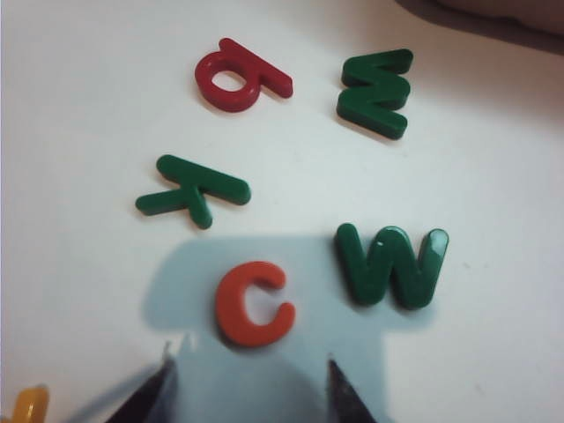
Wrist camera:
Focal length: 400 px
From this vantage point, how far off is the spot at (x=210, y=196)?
Maybe 130 mm.
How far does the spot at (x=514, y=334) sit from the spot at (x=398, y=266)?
Somewhere around 37 mm.
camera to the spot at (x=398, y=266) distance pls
About 115 mm from the camera.
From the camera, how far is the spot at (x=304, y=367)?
It's 113 mm away.
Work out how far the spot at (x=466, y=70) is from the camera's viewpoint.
Roughly 143 mm from the viewpoint.
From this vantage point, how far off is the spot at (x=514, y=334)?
I'd say 114 mm.
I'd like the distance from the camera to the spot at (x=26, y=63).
About 150 mm from the camera.
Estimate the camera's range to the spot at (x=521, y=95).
I'd estimate 139 mm.
